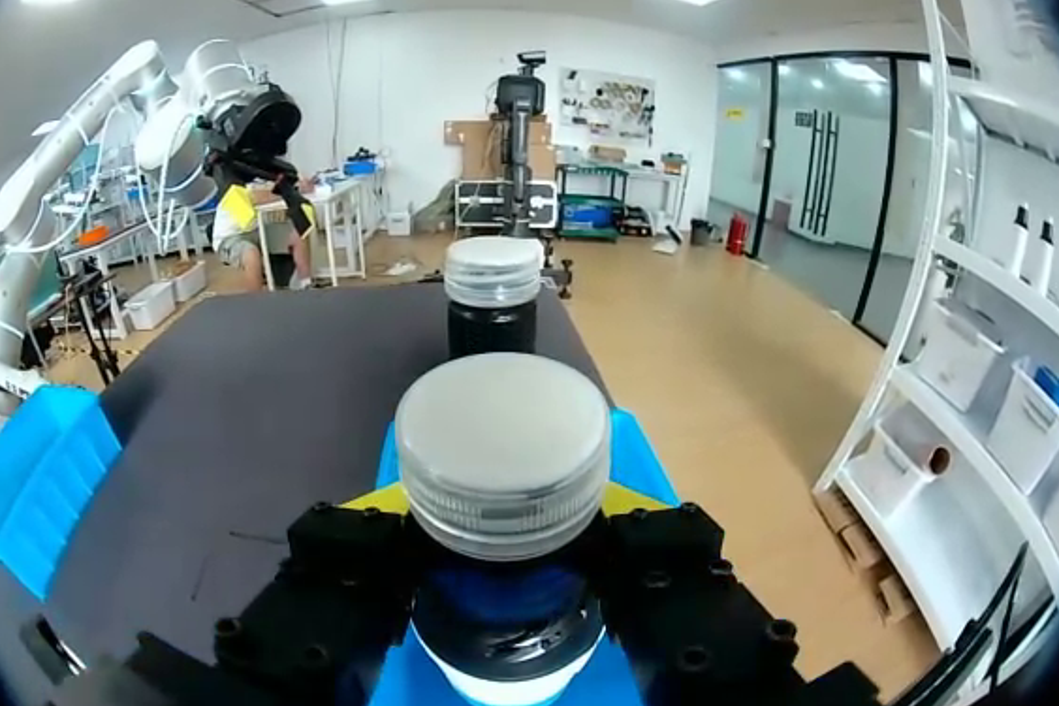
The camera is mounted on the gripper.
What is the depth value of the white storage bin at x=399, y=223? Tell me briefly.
Looks like 3761 millimeters.

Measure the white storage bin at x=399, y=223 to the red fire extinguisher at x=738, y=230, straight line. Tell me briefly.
Looks like 3477 millimeters.

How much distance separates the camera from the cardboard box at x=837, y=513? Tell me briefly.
940 millimeters from the camera.

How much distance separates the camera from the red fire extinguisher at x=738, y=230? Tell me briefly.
The red fire extinguisher at x=738, y=230 sits about 3609 millimeters away.

